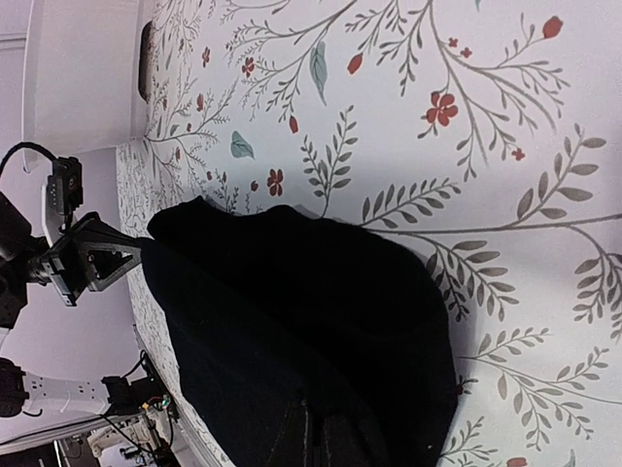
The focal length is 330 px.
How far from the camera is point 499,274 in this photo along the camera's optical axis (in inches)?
4.04

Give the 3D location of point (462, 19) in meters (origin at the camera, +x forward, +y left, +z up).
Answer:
(0.094, -0.053, 0.075)

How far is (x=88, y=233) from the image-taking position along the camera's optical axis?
0.285m

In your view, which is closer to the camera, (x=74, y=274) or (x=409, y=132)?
(x=409, y=132)

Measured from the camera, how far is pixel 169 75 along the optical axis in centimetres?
30.9

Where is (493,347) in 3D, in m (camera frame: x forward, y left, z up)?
(0.106, -0.067, -0.043)

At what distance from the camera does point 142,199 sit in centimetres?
45.7

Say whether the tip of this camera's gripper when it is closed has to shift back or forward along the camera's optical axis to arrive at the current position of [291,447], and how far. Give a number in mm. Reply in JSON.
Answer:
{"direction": "back", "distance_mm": 30}

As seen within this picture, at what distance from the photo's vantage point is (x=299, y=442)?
6.5 cm

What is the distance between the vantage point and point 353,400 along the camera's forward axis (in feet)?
0.375

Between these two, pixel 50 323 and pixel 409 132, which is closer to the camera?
pixel 409 132

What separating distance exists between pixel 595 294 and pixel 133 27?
0.506 metres

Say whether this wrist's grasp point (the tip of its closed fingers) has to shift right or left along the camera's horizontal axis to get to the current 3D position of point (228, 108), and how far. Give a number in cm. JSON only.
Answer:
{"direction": "left", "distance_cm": 6.1}

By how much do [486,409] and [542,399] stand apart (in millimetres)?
25

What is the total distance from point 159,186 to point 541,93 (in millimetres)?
391

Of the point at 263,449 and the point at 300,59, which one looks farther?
the point at 263,449

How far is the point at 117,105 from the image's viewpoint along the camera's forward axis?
35.4 centimetres

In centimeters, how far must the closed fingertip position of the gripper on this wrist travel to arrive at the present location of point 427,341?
5.0

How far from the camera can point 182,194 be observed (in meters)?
0.313

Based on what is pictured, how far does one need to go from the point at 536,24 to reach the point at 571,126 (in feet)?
0.115

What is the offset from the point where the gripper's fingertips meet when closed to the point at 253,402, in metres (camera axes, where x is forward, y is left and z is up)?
(0.148, 0.049, -0.085)

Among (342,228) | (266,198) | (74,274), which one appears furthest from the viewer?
(74,274)

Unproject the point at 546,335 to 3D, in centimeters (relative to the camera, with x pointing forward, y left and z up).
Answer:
(9.0, -8.0, -3.5)

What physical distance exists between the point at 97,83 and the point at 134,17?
0.339 feet

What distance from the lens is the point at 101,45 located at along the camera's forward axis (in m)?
0.311

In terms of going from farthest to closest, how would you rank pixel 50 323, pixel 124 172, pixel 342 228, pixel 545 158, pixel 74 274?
pixel 50 323, pixel 124 172, pixel 74 274, pixel 342 228, pixel 545 158

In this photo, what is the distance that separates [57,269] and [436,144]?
342 mm
